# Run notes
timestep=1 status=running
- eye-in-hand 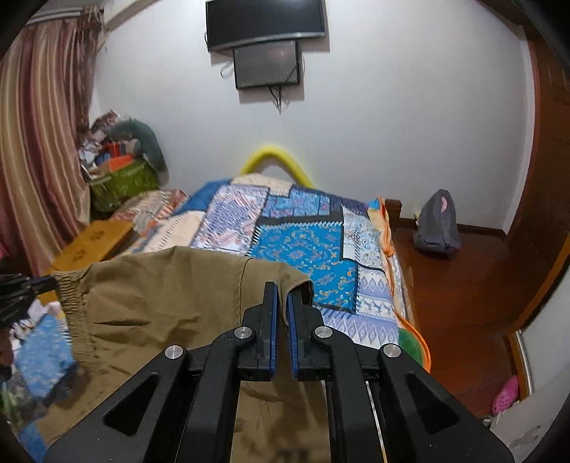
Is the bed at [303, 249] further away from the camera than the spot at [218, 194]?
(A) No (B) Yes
(A)
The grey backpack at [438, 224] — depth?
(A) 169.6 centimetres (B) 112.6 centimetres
(B)
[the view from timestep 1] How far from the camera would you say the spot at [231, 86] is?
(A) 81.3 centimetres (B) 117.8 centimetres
(B)
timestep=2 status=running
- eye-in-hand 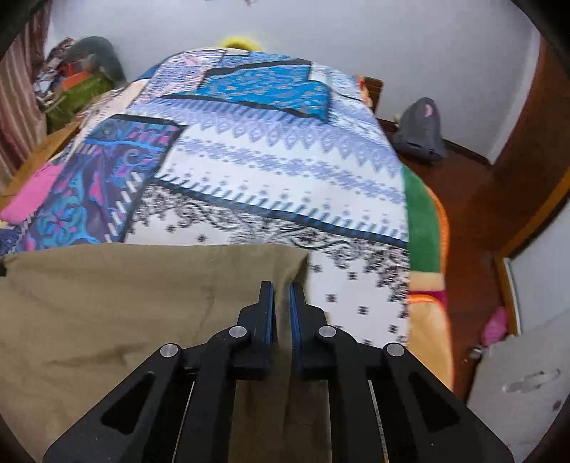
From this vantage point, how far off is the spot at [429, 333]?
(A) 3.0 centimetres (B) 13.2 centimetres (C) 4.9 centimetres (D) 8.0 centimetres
(B)
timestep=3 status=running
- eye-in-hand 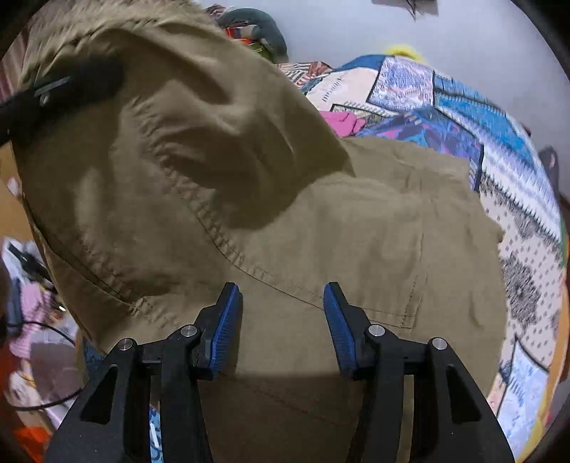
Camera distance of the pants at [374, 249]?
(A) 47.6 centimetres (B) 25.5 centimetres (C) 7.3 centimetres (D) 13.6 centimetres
(D)
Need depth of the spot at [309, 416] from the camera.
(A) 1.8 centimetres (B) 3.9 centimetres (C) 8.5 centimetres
(C)
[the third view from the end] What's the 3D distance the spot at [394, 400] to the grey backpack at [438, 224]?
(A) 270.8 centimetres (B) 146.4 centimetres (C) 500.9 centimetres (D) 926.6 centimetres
(B)
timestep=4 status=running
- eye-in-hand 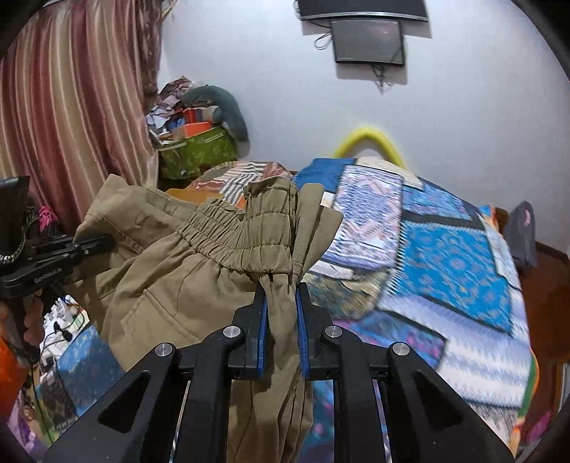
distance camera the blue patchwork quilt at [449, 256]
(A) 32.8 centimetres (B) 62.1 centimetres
(A)
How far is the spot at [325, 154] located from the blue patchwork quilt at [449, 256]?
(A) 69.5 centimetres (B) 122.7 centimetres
(B)
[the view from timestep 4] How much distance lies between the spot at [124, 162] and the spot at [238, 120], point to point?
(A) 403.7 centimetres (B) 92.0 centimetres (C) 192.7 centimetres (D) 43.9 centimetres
(B)
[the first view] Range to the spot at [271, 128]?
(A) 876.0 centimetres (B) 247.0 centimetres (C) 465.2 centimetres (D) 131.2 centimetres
(D)
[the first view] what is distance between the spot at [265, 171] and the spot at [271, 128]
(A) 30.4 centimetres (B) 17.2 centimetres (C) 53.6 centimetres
(A)
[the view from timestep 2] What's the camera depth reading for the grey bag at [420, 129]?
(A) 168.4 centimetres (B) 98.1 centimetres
(B)
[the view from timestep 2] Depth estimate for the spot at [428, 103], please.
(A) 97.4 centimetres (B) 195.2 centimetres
(A)
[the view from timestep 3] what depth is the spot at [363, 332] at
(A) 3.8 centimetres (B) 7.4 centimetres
(B)
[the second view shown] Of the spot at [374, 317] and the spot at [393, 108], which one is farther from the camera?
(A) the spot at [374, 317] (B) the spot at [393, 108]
(B)
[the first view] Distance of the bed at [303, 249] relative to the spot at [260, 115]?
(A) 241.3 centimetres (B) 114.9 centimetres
(B)
